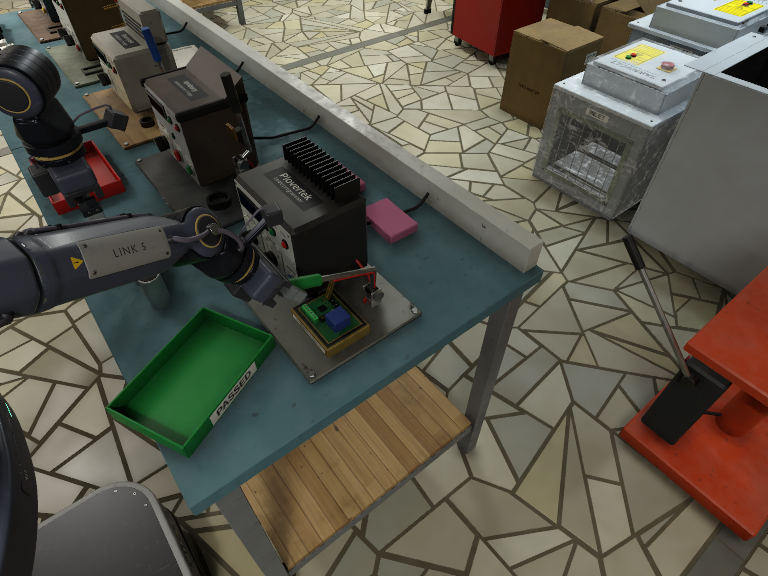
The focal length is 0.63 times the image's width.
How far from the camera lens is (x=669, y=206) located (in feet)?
7.299

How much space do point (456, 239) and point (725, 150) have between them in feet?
4.926

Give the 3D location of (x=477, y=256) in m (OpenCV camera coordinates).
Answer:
(0.206, -0.069, 1.082)

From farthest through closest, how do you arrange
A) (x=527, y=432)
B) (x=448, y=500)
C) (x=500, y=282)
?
(x=527, y=432) → (x=448, y=500) → (x=500, y=282)

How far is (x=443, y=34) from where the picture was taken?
4239 mm

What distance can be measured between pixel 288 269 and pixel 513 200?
194.8 centimetres

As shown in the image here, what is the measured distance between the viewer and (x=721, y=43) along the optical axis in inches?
90.66

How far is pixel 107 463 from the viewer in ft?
5.387

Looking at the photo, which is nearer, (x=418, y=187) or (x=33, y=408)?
(x=418, y=187)

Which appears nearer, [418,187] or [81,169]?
[81,169]

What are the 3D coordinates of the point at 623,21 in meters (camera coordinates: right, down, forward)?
(1.560, -1.736, 3.201)

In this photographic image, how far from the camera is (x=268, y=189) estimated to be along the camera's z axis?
93.0cm

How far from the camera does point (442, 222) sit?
1.162 meters

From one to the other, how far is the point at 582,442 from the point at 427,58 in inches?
127.45

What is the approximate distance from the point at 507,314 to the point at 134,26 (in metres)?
1.352

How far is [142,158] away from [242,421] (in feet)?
2.874

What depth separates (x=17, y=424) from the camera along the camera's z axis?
2.699ft

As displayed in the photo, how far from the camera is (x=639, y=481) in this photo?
1.606 meters

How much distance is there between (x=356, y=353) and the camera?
893 millimetres

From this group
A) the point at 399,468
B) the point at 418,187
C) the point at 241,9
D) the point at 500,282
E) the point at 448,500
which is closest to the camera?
the point at 500,282

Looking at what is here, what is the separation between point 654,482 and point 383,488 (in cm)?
91.8

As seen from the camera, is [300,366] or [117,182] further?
[117,182]

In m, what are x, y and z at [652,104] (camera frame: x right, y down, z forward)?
(1.193, -0.815, 2.183)
